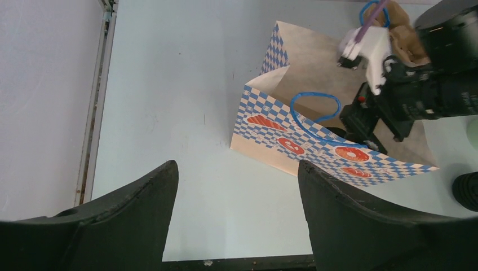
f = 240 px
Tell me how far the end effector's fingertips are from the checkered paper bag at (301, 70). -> About 347 mm.
